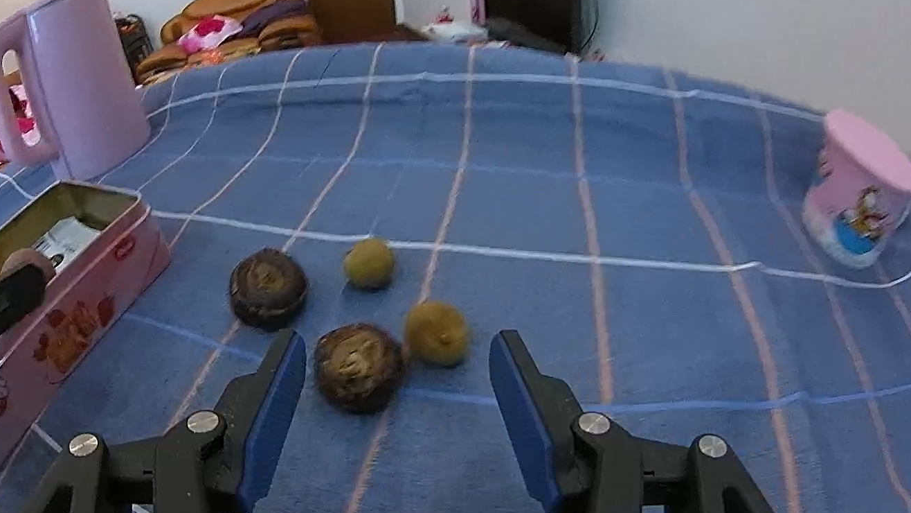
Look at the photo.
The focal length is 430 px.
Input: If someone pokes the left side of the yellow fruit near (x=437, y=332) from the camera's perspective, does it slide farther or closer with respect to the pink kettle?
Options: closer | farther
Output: farther
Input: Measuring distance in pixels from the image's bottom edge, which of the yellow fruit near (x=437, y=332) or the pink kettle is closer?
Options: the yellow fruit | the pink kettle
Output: the yellow fruit
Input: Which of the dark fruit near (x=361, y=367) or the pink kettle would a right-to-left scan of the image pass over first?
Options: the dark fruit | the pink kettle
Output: the dark fruit
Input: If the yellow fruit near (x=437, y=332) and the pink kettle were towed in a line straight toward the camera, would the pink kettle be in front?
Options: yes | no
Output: no
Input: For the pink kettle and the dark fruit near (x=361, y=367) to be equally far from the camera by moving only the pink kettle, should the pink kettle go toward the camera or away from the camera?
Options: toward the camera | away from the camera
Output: toward the camera
